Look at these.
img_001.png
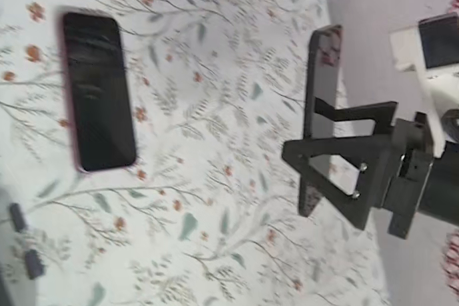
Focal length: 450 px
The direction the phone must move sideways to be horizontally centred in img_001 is right.
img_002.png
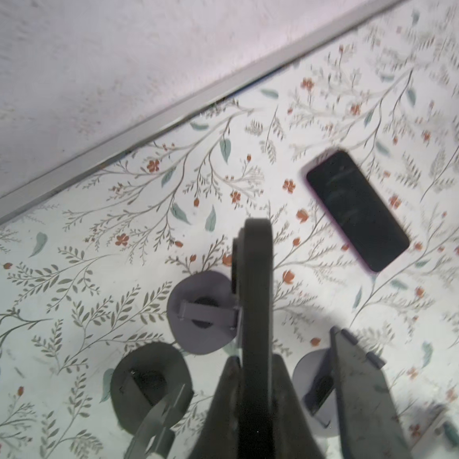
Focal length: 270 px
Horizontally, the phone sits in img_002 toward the right.
